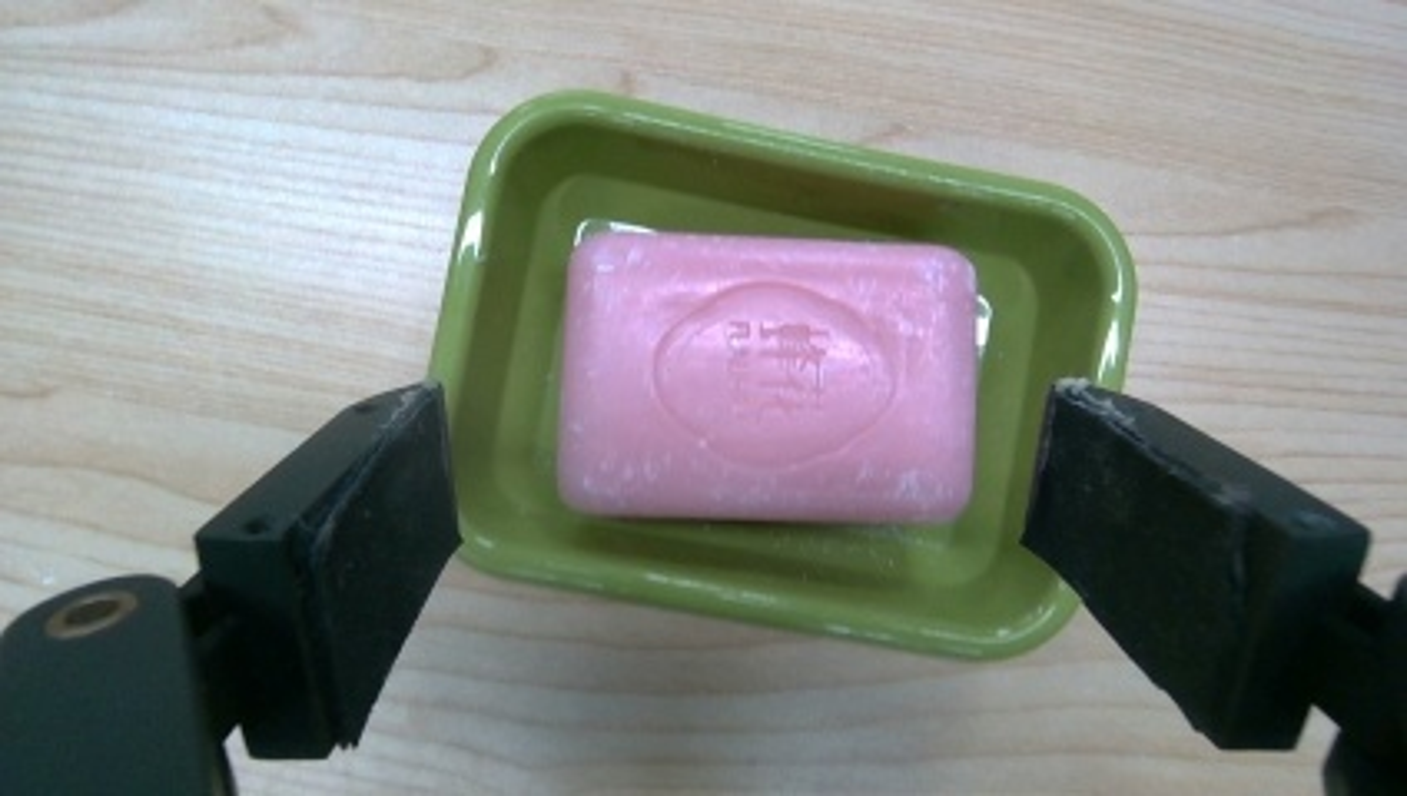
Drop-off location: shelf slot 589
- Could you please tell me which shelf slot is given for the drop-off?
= The drop-off is shelf slot 589.
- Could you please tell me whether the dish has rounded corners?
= Yes, the dish has rounded corners.
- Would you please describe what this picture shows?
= A pink bar of soap sits in a green rectangular dish on a light wood-grain surface, with two dark gripper jaws reaching in from the sides.
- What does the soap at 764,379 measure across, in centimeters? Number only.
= 4.9
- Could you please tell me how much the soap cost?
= I'm sorry, but the price of the soap can't be told from this photo.
